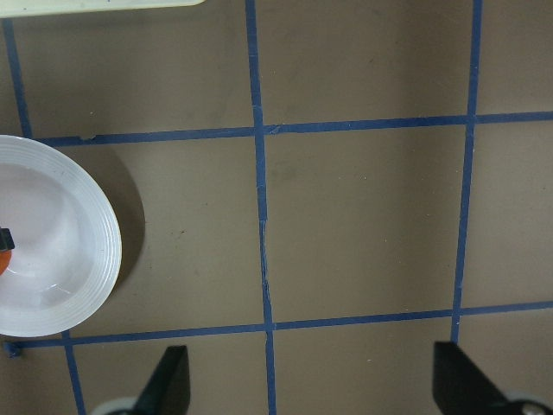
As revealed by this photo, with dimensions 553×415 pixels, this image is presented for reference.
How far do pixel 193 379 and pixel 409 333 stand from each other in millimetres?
283

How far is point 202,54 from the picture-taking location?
41.6 cm

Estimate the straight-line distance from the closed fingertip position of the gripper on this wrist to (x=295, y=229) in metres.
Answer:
0.311

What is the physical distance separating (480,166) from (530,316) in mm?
218

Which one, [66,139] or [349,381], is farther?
[349,381]

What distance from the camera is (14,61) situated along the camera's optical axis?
0.406 meters

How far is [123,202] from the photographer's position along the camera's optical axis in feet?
1.474

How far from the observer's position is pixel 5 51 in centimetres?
40.3

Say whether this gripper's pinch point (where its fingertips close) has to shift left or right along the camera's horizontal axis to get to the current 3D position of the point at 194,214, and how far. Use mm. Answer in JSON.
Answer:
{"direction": "left", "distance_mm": 110}

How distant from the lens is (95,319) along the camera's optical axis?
482mm

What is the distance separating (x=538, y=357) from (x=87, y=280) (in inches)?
22.99

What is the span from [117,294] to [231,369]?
0.170 metres

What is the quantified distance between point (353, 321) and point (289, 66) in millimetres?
316

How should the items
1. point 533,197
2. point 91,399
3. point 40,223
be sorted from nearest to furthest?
point 40,223
point 533,197
point 91,399

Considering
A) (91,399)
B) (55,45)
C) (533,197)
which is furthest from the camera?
(91,399)

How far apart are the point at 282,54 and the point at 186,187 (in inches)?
7.01

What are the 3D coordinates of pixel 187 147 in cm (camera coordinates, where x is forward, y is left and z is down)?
(43.8, 10.3, -6.3)

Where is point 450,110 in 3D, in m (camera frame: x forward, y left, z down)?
(0.446, -0.189, -0.106)

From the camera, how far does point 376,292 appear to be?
49.6 cm

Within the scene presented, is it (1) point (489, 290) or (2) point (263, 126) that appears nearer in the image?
(2) point (263, 126)

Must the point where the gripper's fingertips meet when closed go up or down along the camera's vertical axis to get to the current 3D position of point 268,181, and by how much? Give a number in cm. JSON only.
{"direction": "up", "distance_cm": 8.7}

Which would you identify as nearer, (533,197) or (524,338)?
(533,197)

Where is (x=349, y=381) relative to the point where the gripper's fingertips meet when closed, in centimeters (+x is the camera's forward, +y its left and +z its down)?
(36.6, -7.9, 17.3)

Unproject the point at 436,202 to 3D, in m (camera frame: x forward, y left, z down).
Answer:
(0.472, -0.183, -0.002)

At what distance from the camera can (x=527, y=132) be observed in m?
0.458

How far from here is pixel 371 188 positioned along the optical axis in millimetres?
463

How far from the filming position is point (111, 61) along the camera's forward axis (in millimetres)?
412
